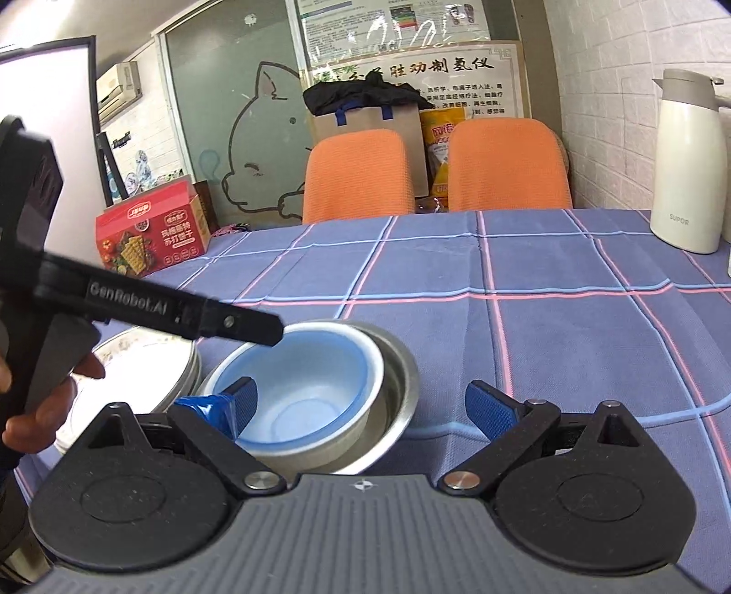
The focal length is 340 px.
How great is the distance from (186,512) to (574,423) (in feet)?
0.314

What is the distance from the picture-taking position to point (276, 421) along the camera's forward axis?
217mm

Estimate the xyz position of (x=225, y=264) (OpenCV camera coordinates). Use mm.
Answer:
(-235, -59, 532)

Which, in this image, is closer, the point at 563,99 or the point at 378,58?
the point at 563,99

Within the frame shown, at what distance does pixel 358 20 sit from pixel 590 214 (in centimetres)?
125.6

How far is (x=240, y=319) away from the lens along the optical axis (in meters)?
0.150

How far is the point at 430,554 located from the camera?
1.51 inches

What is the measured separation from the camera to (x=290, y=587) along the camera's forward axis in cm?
3.2

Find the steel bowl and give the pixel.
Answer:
[402,389]

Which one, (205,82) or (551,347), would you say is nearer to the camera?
(551,347)

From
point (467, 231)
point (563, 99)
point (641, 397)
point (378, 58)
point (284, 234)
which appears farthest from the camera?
point (378, 58)

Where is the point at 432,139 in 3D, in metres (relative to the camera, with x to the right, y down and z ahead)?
(0.257, -0.625, 1.203)

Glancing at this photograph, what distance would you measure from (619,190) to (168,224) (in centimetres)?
109.2

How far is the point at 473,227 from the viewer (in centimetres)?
47.8

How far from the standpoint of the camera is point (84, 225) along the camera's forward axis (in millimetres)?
640

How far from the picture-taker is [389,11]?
3.352 ft

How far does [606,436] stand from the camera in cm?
7.4

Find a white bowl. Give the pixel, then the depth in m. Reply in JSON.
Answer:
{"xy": [366, 402], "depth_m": 0.146}

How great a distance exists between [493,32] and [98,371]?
1.512 m
